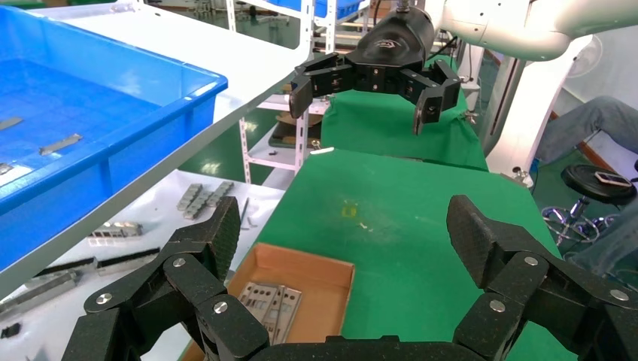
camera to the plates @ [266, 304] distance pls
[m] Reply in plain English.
The plates @ [266, 304] has a depth from the camera of 0.503 metres.

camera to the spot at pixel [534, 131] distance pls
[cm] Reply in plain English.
Relative to the camera, the spot at pixel [534, 131] sits at a depth of 178.7 centimetres.

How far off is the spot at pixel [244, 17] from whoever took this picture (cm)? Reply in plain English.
The range from the camera to the spot at pixel [244, 17] is 498.3 centimetres.

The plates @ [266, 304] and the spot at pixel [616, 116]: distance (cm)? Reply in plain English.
The plates @ [266, 304] and the spot at pixel [616, 116] sit about 216.5 centimetres from each other.

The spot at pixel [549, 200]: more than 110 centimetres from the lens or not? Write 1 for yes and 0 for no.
1

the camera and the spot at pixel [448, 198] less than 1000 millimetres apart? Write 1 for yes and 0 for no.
1

